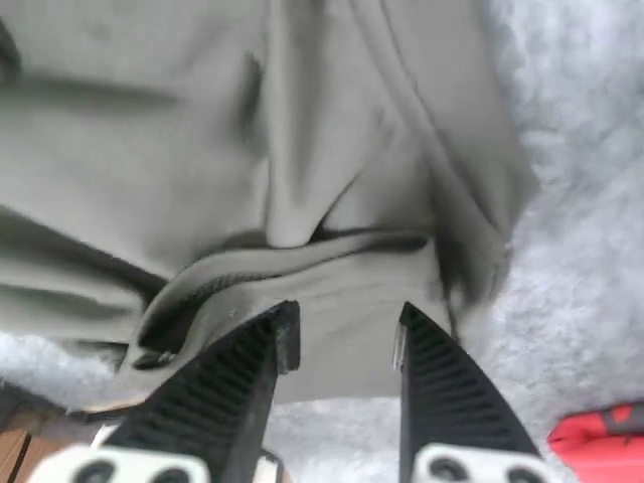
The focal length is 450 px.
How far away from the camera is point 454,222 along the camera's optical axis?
0.135m

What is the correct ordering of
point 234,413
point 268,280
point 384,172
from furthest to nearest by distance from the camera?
1. point 268,280
2. point 384,172
3. point 234,413

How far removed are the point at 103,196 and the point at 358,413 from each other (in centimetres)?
14.7

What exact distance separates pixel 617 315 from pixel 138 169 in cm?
16.4

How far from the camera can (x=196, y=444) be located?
0.081 meters

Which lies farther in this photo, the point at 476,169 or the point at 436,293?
the point at 436,293

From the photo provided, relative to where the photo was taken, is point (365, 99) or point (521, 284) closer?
point (365, 99)

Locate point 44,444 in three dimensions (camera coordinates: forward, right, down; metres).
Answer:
(0.265, -0.168, 0.118)

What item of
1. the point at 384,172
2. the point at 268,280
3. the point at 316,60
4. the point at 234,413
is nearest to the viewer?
the point at 234,413

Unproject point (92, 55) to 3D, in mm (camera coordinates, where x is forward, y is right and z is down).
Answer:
(122, -64, -50)

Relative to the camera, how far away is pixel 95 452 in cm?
7.4

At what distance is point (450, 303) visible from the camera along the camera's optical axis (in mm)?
159

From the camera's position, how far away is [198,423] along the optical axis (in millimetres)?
86

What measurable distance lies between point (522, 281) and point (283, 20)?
0.111m

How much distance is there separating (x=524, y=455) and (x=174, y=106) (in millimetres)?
116

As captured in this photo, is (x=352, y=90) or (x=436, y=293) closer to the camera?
(x=352, y=90)

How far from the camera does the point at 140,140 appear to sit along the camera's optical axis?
0.409ft

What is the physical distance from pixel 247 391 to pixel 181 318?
2.96 inches

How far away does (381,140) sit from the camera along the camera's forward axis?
0.126 metres

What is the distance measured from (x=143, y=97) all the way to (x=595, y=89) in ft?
0.387

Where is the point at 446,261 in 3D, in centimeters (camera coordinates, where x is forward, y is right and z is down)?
(14.7, 3.7, 0.6)

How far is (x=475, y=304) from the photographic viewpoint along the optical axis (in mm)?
152

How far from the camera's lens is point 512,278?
0.506ft
